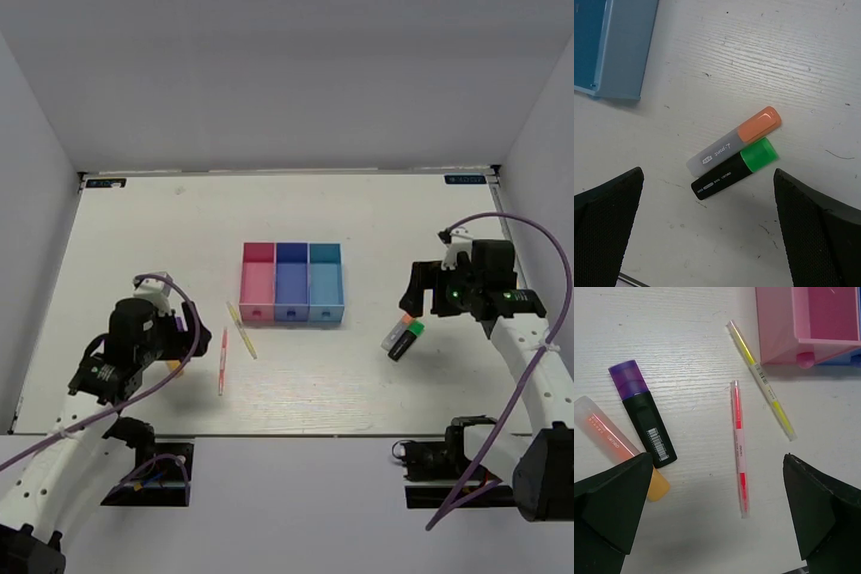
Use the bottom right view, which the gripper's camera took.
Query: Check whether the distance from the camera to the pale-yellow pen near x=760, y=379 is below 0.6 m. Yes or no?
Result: yes
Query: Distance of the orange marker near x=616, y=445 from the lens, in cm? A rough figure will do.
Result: 22 cm
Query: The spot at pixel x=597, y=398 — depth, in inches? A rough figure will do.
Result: 9 in
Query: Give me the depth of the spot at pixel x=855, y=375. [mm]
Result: 308 mm
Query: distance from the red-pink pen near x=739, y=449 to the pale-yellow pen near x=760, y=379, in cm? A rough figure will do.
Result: 8 cm
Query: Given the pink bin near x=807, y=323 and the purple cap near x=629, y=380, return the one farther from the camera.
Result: the pink bin
